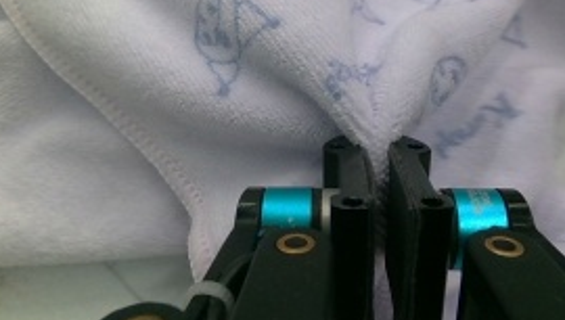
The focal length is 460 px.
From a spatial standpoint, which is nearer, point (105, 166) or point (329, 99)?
point (329, 99)

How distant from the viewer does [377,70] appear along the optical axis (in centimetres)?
14.0

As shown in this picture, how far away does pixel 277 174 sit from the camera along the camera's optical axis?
0.132 meters

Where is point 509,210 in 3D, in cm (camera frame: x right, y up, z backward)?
(4.2, -0.9, -7.9)

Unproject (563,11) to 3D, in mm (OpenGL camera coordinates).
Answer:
(109, 58, -165)

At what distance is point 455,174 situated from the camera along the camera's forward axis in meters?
0.151

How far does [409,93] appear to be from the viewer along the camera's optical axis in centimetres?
13.1

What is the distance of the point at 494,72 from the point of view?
6.48 inches

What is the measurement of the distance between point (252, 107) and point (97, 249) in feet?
0.198

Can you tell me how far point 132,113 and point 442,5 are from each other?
112 mm

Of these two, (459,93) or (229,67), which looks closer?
(229,67)

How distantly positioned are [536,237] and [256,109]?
0.242 ft

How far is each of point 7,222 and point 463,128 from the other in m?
0.145

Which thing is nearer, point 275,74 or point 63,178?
point 275,74

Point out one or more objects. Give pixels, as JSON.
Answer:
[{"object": "cloth", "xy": [95, 109]}]

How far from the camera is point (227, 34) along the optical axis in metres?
0.123

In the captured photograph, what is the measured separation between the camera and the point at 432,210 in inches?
3.06

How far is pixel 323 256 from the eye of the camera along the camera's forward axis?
0.227 ft
